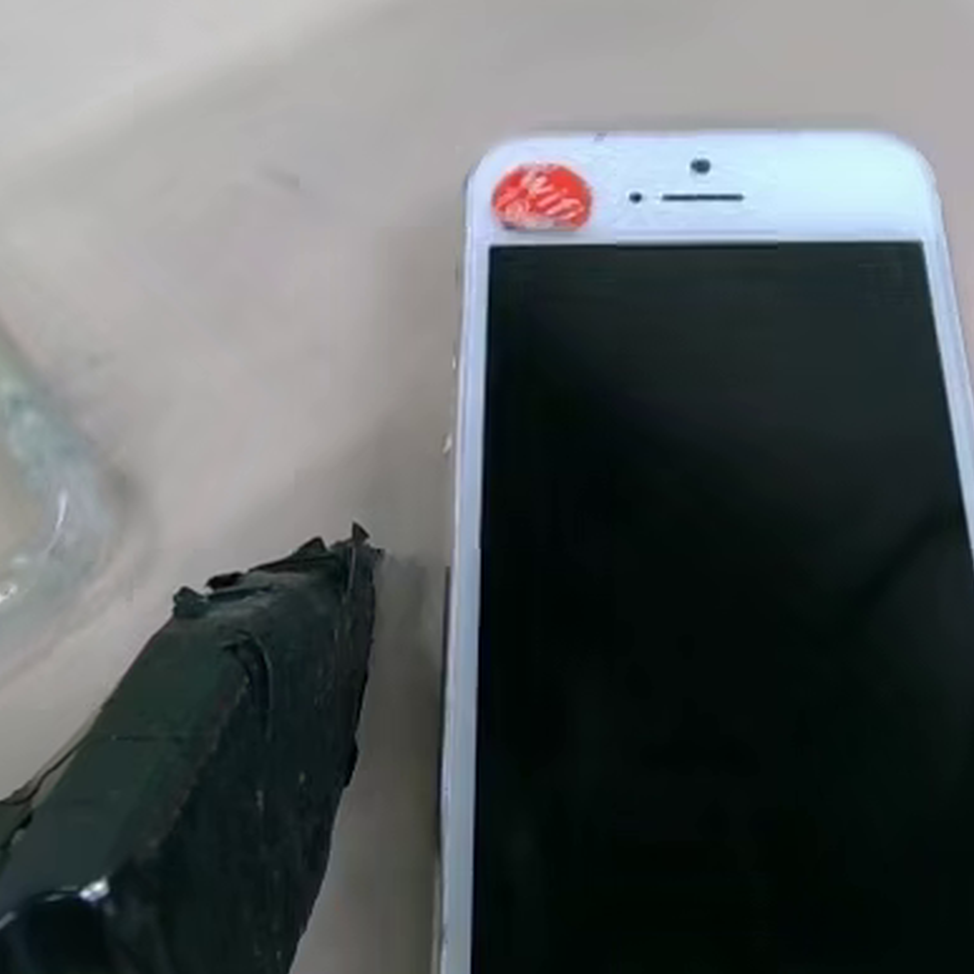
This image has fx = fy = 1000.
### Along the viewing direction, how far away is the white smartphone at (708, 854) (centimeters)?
8.9 cm

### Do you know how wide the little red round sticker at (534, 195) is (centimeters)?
1.2 cm

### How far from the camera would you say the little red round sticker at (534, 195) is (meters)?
0.121 m

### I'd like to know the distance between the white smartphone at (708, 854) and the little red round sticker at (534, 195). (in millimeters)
79 mm

